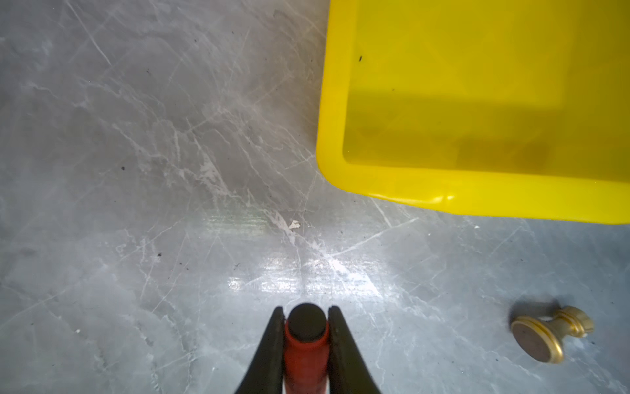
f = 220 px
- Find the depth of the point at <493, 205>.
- 0.089 metres
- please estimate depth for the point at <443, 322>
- 0.177 metres
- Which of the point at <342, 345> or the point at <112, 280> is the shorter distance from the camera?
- the point at <342, 345>
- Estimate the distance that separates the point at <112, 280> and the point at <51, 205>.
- 0.064 metres
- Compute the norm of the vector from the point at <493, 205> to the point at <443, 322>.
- 0.132 metres
